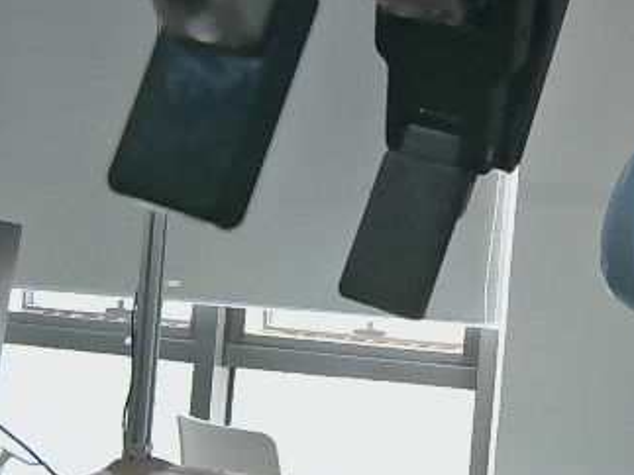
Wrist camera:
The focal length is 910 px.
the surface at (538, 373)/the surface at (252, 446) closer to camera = The surface at (252, 446)
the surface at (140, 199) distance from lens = 0.15 meters
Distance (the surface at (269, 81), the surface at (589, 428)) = 2.49 meters
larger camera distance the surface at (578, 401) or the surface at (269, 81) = The surface at (578, 401)
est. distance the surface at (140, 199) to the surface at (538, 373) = 2.47 meters
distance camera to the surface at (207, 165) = 0.14 meters
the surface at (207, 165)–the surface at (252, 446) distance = 2.07 meters
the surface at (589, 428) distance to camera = 2.45 meters
